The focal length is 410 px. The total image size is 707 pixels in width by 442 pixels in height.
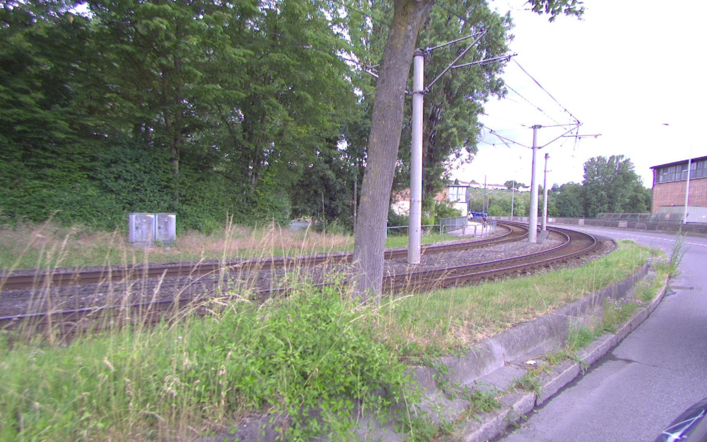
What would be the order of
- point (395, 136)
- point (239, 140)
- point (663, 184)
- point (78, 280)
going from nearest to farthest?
point (395, 136) < point (78, 280) < point (239, 140) < point (663, 184)

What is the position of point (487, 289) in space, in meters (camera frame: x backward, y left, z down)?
(-6.93, -2.24, 1.10)

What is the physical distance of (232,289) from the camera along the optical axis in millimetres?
8195

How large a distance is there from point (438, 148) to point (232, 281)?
73.1 feet

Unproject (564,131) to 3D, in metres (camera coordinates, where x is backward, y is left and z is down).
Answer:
(-23.25, -11.70, -4.78)

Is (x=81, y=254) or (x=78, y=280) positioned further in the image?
(x=81, y=254)

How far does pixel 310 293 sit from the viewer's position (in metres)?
8.24

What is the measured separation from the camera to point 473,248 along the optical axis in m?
19.2

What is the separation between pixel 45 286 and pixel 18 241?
16.8ft

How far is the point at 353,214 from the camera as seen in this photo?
3141 centimetres

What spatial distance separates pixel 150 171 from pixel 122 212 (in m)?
1.88

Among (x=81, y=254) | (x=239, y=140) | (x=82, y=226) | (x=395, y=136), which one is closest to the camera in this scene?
(x=395, y=136)

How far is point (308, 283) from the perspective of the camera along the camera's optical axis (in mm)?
8640

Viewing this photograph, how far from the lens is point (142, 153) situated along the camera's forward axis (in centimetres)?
1572

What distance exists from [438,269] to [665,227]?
42573 millimetres

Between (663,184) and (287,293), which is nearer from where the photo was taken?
(287,293)

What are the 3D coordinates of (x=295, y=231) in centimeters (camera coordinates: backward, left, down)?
(-1774, 249, 44)

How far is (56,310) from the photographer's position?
6.18 metres

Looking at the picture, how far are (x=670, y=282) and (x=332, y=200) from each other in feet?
79.4

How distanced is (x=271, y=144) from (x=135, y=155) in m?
6.09

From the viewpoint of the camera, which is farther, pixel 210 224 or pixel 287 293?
pixel 210 224

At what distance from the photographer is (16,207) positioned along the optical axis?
13263mm

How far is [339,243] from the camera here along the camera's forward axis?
1813 cm
